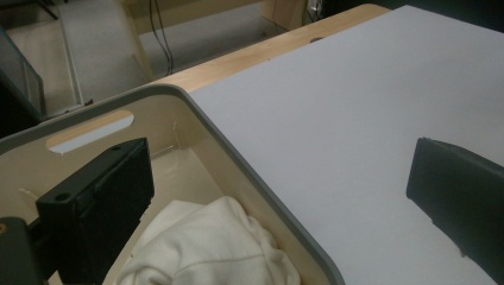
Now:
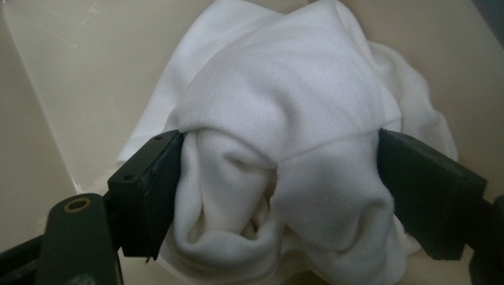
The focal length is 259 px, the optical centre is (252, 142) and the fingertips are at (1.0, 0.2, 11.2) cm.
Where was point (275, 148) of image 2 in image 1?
[173, 272]
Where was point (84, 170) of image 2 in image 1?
out of view
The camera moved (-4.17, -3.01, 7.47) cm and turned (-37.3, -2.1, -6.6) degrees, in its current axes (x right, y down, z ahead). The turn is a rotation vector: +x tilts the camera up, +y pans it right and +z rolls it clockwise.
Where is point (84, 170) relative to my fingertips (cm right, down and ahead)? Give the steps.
Same point in image 1: out of view, so can't triangulate
Depth ≈ 16.4 cm
Right of the camera = (x − centre x) × depth ÷ focal length = (84 − 252) × 16.4 ÷ 259 = -10.6 cm
Down from the camera = (y − centre y) × depth ÷ focal length = (170 − 142) × 16.4 ÷ 259 = 1.8 cm
From the fingertips = (right, down, depth) − fingertips = (-10.6, 1.8, 16.4) − (1.0, 0.2, 11.2) = (-11.6, 1.6, 5.2) cm
Is that point where the fingertips would close? no
